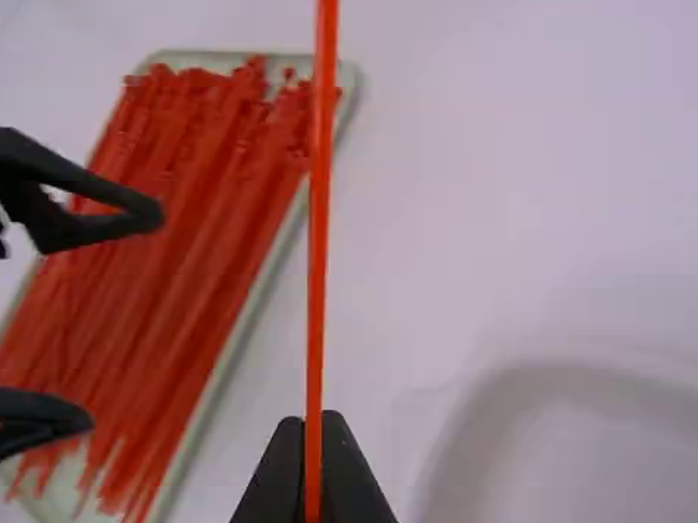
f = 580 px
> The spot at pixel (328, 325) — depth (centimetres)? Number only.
33.7
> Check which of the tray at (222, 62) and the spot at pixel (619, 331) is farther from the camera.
tray at (222, 62)
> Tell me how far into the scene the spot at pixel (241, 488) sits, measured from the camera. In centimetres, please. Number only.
32.7
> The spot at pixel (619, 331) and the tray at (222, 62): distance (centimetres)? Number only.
36.8
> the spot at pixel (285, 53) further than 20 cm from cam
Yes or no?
yes
